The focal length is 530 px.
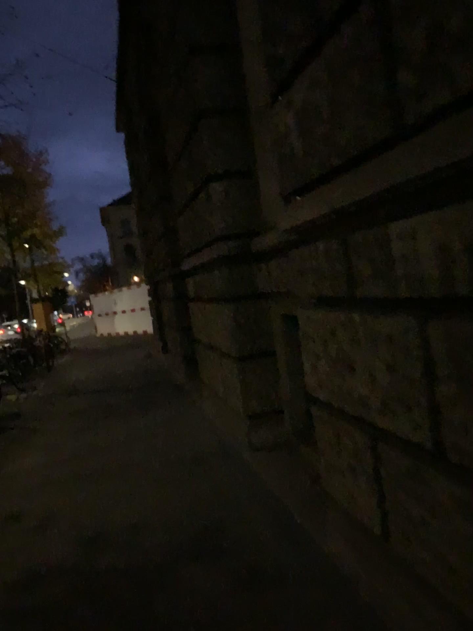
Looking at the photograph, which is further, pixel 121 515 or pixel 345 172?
pixel 121 515

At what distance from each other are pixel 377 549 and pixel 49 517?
2.51 metres

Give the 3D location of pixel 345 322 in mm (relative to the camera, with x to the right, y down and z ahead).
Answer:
(461, 60, 2217)

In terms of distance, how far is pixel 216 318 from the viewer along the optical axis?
191 inches

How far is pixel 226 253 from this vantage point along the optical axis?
4523mm

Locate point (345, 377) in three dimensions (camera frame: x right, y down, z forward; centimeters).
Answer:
(47, 30, 228)

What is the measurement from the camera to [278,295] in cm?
397

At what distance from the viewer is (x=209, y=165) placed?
431cm

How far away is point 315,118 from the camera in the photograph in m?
2.12

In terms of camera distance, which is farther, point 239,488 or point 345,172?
point 239,488

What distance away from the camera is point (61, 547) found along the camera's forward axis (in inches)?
129

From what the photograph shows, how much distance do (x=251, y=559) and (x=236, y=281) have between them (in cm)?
231

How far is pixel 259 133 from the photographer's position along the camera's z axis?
4375 mm

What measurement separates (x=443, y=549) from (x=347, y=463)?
2.29 ft

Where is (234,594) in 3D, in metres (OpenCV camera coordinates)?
(-0.01, 1.35, 2.50)

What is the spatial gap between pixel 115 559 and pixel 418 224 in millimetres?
2528

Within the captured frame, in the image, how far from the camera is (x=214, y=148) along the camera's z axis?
430 cm

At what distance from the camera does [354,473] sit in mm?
2314

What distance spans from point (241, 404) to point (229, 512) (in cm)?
118

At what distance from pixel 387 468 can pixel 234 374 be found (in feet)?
8.36
